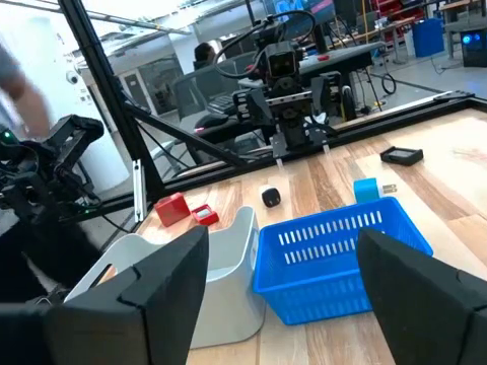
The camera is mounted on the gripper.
How much further along its pointing direction must the tool tip go to reach the level of the blue slatted plastic bin located at (311, 289) (millimetres)? Roughly is fine. Reply in plain English. About 142 millimetres along the axis.
on the wrist cam picture how far up or down is the blue slatted plastic bin located at (311, 289) from where the fingers aim
Measure in millimetres. Roughly is fine. Reply in plain English. Offset is 132 millimetres down.
How far do I shift left or right to line up with the blue slatted plastic bin located at (311, 289) (millimetres)? Roughly is fine. Reply in plain English. I'd say 41 millimetres right.
